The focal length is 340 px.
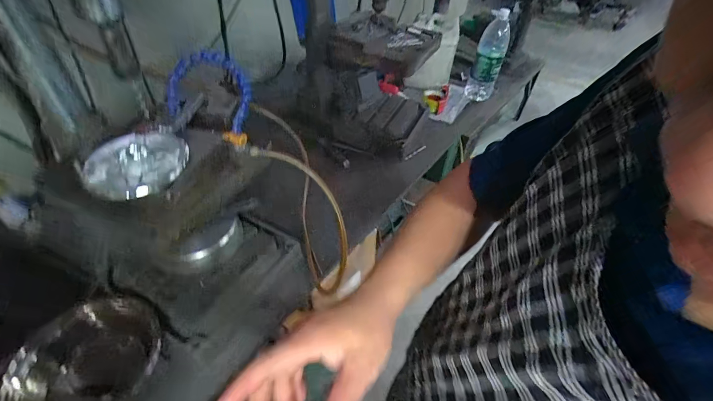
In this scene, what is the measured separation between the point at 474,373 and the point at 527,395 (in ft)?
0.162

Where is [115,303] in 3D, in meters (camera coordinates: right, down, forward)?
(-0.446, 0.191, 0.632)

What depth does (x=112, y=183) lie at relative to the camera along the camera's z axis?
47.2cm

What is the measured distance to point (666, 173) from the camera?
0.607ft

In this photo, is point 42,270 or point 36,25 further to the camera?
point 42,270

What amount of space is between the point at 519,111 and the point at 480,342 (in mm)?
2403

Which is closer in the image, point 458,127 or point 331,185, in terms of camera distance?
point 331,185

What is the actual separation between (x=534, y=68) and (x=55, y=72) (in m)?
2.303

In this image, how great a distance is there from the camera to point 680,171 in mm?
180

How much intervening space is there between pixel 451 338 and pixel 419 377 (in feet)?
0.226

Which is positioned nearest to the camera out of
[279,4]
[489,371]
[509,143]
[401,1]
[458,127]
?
[489,371]

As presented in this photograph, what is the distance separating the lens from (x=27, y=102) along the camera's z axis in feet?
1.895

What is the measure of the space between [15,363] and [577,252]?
741 mm

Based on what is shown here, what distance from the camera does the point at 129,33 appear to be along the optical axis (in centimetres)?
101.0

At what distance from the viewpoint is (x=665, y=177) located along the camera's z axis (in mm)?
185

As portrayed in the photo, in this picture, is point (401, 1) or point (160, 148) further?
point (401, 1)

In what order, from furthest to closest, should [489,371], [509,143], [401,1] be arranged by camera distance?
[401,1]
[509,143]
[489,371]

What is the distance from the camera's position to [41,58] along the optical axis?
1.772ft

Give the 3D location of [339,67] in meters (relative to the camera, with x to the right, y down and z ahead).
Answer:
(-0.055, -0.430, 1.104)

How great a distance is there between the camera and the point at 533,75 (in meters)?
2.146

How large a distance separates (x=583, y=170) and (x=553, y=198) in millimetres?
26

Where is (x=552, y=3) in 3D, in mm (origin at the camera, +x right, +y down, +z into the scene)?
(1055, -1062, 1847)

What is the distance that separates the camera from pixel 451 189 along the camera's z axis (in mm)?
392
